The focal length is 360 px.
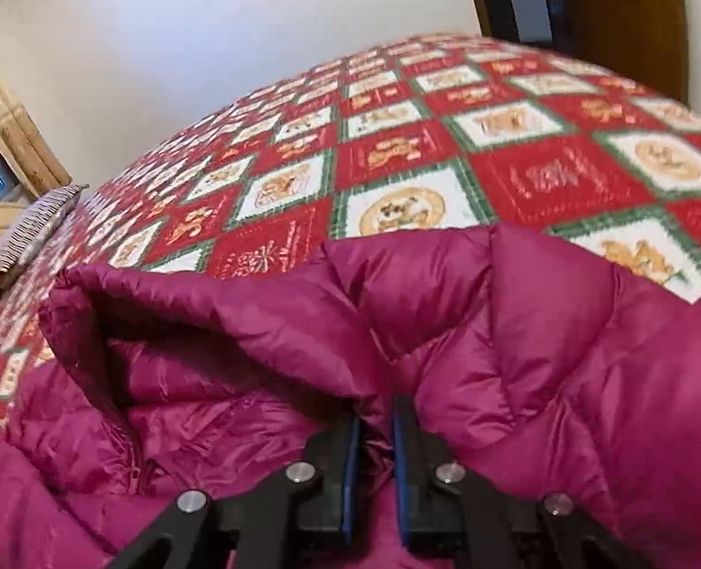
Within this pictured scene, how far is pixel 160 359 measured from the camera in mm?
144

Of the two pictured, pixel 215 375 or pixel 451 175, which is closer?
pixel 215 375

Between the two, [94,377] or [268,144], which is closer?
[94,377]

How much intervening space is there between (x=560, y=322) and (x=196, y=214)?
1.064 ft

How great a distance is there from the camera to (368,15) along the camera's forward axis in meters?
1.481

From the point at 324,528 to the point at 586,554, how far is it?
56 millimetres

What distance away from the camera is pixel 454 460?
77 mm

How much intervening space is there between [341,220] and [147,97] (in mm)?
2036

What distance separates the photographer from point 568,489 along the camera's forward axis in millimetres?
68

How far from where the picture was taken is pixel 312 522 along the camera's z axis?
0.062m

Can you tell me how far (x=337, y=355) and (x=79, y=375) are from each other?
13.7cm

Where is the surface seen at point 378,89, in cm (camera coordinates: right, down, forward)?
(3.4, -27.4, 44.1)

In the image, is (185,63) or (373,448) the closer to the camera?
(373,448)

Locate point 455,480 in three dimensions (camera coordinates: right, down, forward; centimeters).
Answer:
(2.3, 4.4, 6.9)

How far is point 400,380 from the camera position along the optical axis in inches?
4.55

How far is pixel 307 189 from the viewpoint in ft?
0.880

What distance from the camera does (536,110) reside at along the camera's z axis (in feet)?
0.835

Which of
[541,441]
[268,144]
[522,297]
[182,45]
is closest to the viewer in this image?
[541,441]

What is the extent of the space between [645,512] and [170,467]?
163mm

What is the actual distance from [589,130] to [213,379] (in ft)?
0.963

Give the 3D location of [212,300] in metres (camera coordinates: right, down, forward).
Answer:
(-0.051, 0.005, 0.124)

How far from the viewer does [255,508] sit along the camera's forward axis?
61 mm

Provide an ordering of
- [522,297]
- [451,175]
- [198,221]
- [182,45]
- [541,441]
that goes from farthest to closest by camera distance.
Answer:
[182,45], [198,221], [451,175], [522,297], [541,441]
